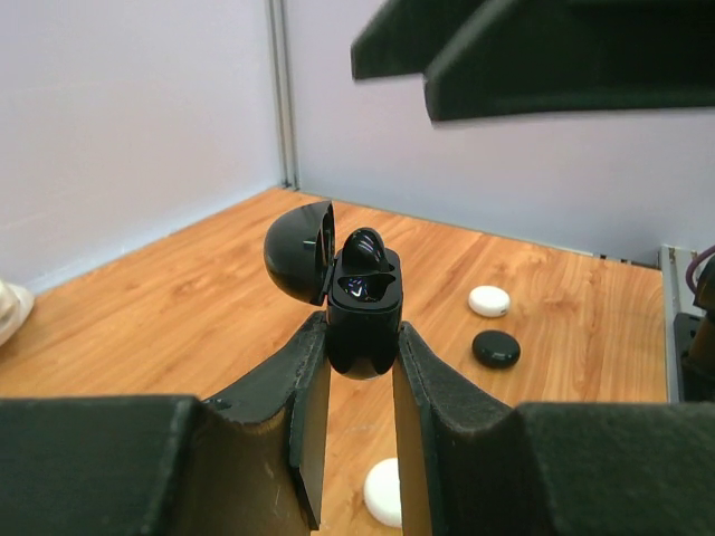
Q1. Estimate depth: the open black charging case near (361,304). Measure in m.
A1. About 0.111 m

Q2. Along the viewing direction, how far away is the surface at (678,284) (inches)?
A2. About 23.0 in

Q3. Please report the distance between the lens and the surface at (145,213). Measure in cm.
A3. About 70.3 cm

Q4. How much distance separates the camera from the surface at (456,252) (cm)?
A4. About 66.4 cm

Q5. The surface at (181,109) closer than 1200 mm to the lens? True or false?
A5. True

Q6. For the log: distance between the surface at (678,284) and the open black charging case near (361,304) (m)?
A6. About 0.638 m

